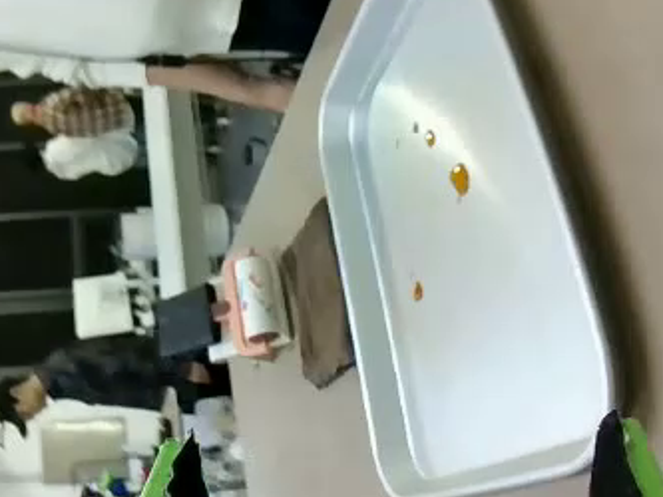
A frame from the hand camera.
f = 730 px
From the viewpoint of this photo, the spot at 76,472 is 566 centimetres away.
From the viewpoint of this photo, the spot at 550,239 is 37 centimetres away.
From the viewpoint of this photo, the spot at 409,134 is 53 centimetres away.
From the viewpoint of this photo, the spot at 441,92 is 48 centimetres away.
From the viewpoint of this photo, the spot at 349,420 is 70 centimetres away.
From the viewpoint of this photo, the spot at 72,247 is 641 centimetres away.
